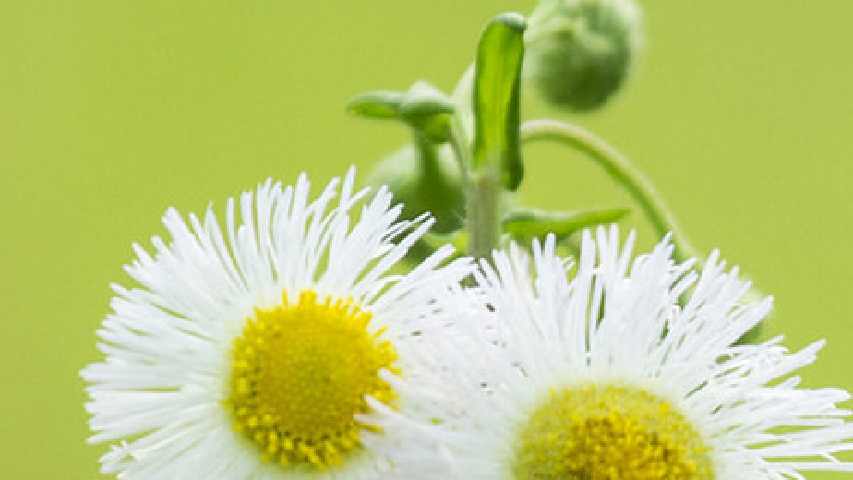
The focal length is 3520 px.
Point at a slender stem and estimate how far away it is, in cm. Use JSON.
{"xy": [613, 172], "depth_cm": 18.9}
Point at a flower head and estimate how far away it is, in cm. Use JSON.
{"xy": [602, 456], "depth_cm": 16.2}
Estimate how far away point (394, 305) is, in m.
0.16
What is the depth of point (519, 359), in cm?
15.9
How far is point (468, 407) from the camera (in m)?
0.16
